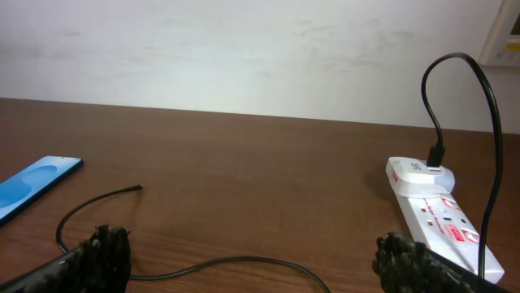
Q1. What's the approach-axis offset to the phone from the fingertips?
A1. Approx. 0.245 metres

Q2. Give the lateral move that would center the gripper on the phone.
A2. Left by 0.334 metres

